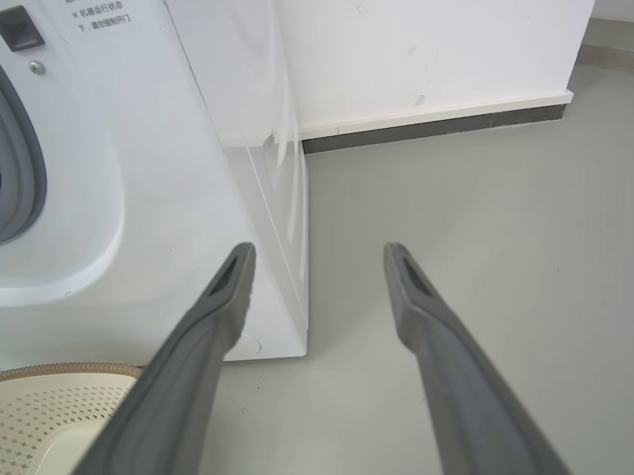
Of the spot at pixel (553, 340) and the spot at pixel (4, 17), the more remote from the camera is the spot at pixel (553, 340).
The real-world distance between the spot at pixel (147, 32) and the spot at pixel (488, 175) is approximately 749 mm.
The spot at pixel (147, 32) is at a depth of 170 mm.
